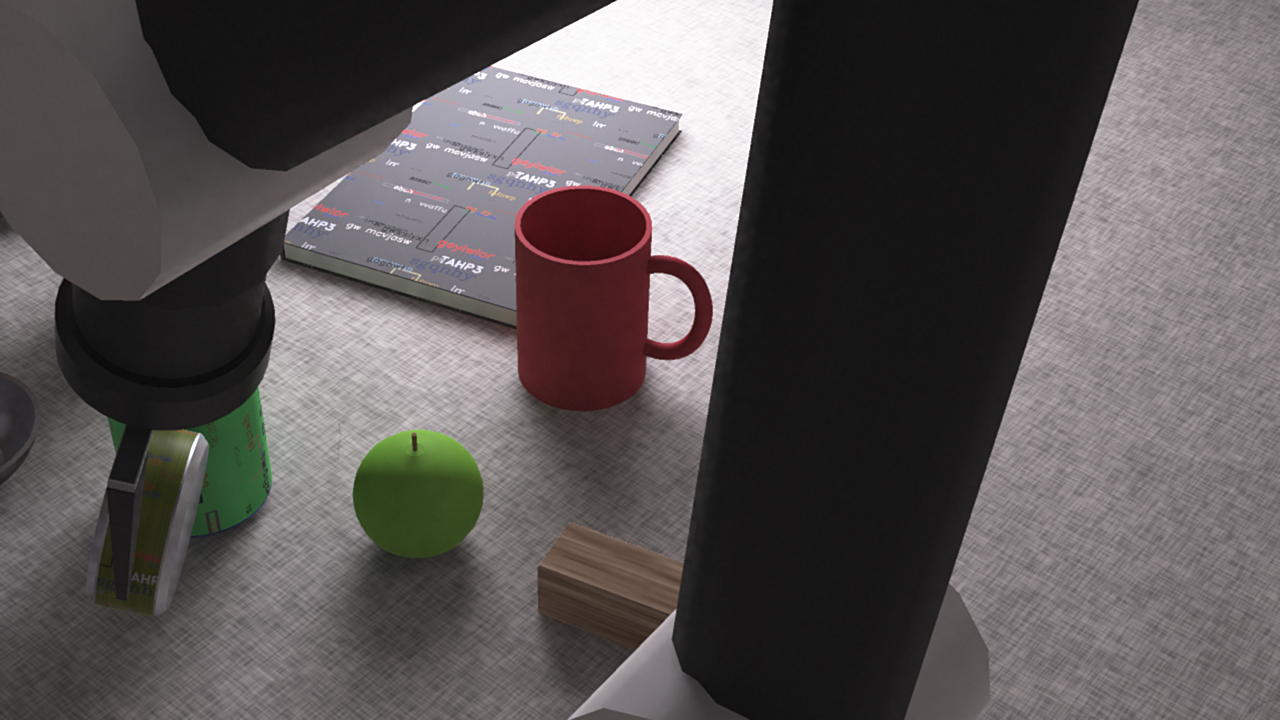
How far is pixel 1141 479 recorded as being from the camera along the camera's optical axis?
0.894 meters

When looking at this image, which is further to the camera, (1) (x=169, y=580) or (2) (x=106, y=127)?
(1) (x=169, y=580)

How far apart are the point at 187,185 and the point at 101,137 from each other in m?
0.027

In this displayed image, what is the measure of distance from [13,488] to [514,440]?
0.262 metres

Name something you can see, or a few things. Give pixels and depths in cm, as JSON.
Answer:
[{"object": "book", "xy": [474, 187], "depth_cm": 106.4}, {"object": "block", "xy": [607, 586], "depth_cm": 77.7}]

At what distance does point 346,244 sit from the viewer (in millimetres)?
1012

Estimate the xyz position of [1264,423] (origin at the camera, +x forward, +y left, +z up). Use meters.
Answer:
(0.932, -0.352, -0.036)

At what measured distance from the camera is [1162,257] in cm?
105.2

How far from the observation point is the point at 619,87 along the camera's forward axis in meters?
1.194

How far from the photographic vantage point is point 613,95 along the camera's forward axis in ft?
3.888

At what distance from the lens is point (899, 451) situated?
39.5 cm

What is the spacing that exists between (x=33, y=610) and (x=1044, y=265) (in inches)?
23.22

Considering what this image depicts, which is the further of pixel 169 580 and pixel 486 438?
pixel 486 438

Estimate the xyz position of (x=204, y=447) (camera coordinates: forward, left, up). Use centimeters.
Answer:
(74.6, 19.6, -3.9)

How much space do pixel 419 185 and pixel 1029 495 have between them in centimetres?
43.5

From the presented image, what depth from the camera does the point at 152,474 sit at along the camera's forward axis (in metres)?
0.717

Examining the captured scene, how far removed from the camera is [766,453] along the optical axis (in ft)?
1.345

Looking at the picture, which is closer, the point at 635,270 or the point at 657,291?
the point at 635,270
